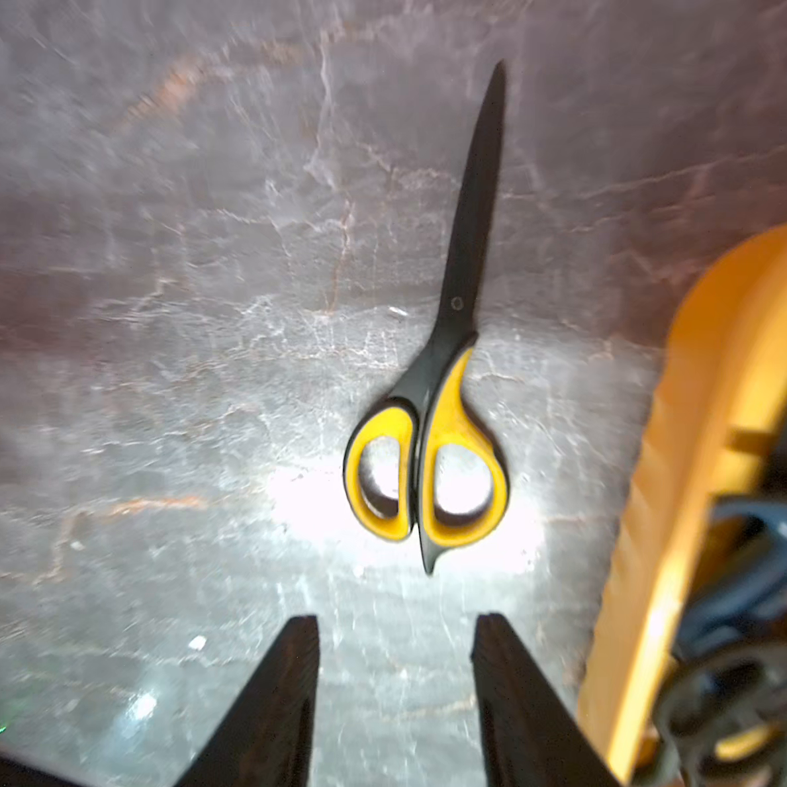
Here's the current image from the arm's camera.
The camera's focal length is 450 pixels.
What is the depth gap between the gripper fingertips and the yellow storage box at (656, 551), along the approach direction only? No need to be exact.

1in.

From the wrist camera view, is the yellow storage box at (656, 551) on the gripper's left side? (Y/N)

N

